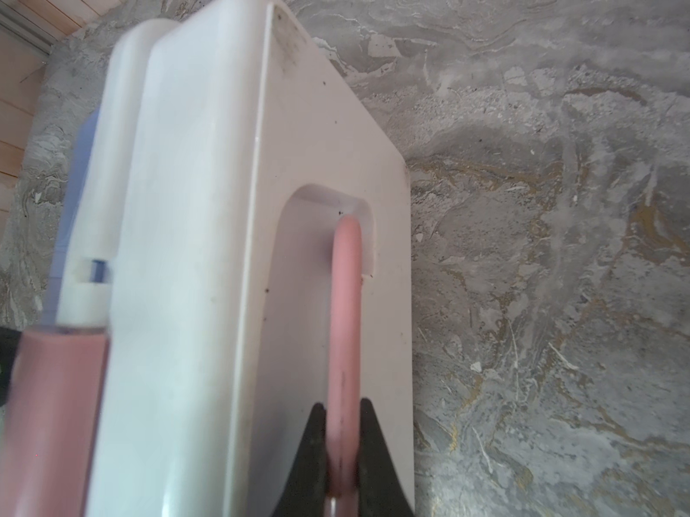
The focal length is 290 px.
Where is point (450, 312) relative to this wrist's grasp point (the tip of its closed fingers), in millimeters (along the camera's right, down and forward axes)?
(74, -16, 100)

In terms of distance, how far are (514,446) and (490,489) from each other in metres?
0.027

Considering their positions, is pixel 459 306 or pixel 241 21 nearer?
pixel 241 21

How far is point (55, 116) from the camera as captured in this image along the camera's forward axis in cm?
48.6

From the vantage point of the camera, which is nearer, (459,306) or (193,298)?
(193,298)

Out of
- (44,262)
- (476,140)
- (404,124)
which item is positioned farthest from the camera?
(44,262)

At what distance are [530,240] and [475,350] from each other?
0.239 ft

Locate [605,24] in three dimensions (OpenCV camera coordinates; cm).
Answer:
(16.4, -13.9, 18.7)

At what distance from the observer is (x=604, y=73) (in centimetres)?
18.4

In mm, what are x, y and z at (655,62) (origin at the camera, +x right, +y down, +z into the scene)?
(181, -107, 175)

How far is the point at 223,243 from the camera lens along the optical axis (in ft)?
0.235

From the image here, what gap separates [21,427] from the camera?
0.072m

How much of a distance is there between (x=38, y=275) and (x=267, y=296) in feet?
1.830

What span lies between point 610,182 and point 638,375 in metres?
0.099

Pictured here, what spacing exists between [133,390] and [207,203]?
50 millimetres

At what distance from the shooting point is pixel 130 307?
0.079 meters

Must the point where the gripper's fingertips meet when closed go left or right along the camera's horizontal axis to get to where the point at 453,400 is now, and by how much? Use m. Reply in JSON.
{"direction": "right", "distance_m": 0.073}

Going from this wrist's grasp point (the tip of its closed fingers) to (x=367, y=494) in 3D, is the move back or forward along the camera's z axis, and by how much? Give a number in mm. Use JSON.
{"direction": "back", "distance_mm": 34}

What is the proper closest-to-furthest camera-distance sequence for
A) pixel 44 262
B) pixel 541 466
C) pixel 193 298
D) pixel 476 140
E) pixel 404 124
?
pixel 193 298, pixel 541 466, pixel 476 140, pixel 404 124, pixel 44 262

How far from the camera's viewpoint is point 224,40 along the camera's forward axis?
0.262 ft

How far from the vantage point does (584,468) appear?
15.9 centimetres

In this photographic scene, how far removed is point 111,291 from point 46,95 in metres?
0.723

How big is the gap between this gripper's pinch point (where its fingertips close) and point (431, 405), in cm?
12.0

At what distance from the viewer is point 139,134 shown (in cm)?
8.9

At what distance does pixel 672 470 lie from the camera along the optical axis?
147 mm

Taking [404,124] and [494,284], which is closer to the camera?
[494,284]

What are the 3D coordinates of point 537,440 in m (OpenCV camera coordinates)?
(0.107, 0.095, 0.168)
